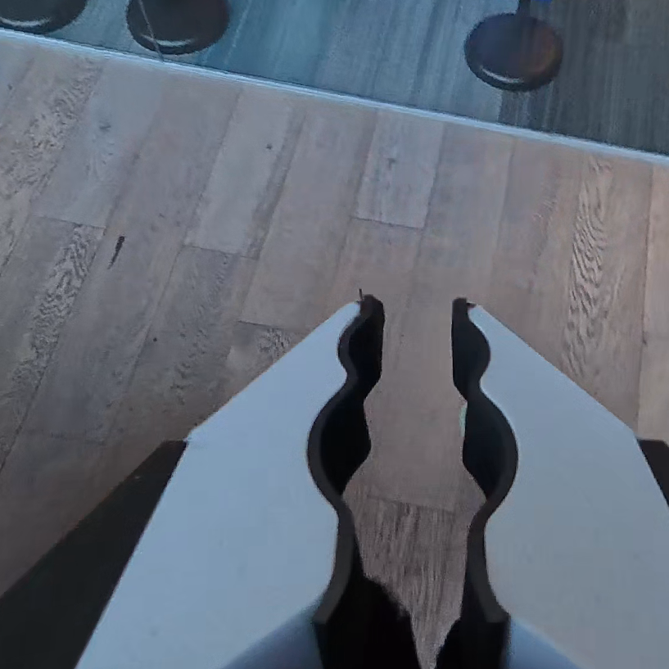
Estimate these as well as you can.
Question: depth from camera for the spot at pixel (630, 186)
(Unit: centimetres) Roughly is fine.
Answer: 149 centimeters

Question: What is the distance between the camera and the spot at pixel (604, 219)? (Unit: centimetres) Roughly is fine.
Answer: 145 centimeters

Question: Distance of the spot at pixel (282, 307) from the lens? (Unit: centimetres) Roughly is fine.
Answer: 140 centimeters

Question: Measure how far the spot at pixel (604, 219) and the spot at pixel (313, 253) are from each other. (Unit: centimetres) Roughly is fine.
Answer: 66 centimeters

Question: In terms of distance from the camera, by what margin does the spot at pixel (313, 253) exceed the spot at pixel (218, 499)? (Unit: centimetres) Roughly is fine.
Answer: 136 centimeters

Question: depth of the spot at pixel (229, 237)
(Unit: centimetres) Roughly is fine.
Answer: 148 centimeters

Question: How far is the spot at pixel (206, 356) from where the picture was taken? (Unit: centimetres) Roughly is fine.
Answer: 136 centimeters

